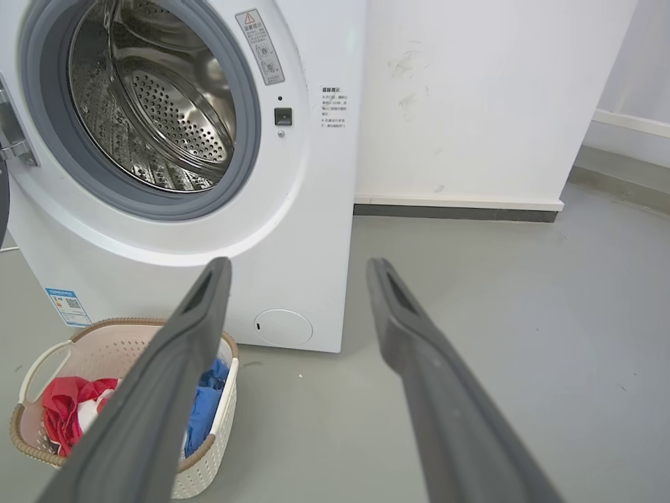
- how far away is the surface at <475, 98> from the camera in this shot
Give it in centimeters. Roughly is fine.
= 96
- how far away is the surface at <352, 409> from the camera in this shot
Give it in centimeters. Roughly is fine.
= 63
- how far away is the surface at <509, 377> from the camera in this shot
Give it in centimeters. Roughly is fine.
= 71
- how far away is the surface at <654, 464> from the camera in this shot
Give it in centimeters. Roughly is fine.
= 59
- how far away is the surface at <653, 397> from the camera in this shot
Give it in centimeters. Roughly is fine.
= 69
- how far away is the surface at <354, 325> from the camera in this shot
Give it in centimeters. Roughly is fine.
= 79
